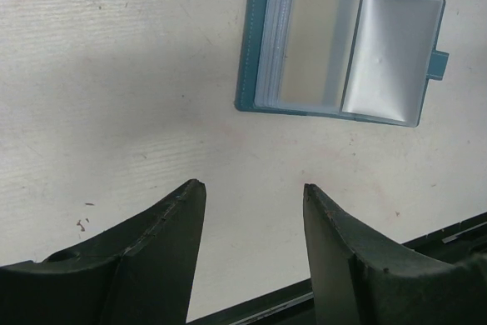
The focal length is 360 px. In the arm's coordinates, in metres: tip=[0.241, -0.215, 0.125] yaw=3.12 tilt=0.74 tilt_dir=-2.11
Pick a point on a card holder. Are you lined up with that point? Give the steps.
Card holder: pixel (340, 62)
Going straight down, the gripper lands at: (190, 135)
Gap right in the picture ≈ 0.111 m
Gap up in the picture ≈ 0.050 m
Picture right, in the arm's axes = (cos(yaw), sin(yaw)) = (cos(3.12), sin(3.12)) = (-1.000, 0.022)
Picture up, in the arm's axes = (-sin(yaw), cos(yaw)) = (-0.022, -1.000)
Move = gap right × picture right + gap up × picture up = 0.111 × (-1.000, 0.022) + 0.050 × (-0.022, -1.000) = (-0.112, -0.048) m
Goal = tip + move = (0.241, -0.215) + (-0.112, -0.048) = (0.129, -0.263) m
Length of the move = √((-0.112)² + (-0.048)²) = 0.122 m
Lined up (within 0.02 m)? 0.122 ≥ 0.02, so no
